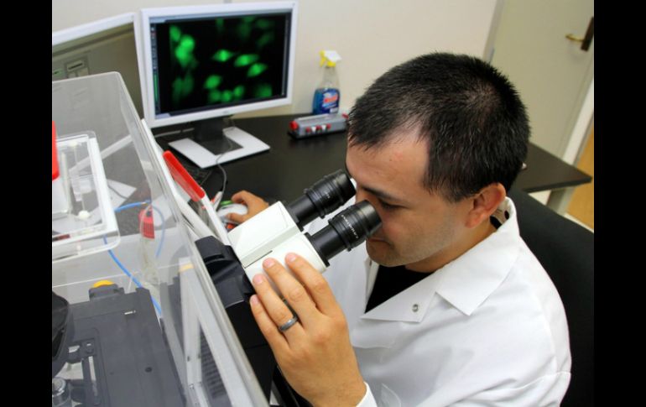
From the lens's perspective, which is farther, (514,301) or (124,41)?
(124,41)

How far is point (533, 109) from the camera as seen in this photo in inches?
123

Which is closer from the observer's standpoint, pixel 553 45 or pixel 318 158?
pixel 318 158

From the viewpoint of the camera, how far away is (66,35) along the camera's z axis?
46.9 inches

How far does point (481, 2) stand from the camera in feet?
7.42

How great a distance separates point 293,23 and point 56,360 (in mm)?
1448

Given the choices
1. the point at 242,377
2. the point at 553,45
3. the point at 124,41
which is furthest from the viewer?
the point at 553,45

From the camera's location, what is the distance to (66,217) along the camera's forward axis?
1.83 ft

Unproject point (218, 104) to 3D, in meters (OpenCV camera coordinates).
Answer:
(-0.38, -0.36, 1.70)

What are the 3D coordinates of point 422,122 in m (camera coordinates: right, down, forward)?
(0.18, -0.15, 0.82)

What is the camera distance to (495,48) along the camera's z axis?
274 cm

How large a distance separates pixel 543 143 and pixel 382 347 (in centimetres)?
281

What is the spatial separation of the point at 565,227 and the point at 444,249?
1.35 ft

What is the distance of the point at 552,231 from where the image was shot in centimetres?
120

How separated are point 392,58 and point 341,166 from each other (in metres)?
0.75

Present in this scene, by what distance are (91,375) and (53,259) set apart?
0.15 m

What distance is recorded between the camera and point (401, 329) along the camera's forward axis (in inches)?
40.2

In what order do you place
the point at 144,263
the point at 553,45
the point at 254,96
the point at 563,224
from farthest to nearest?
the point at 553,45 > the point at 254,96 > the point at 563,224 > the point at 144,263

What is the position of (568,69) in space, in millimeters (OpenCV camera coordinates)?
(1580, -864, 2965)

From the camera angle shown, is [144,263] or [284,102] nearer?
[144,263]

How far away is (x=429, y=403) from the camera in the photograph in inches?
35.6

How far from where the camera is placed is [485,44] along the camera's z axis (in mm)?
2416

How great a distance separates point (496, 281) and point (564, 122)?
270 cm
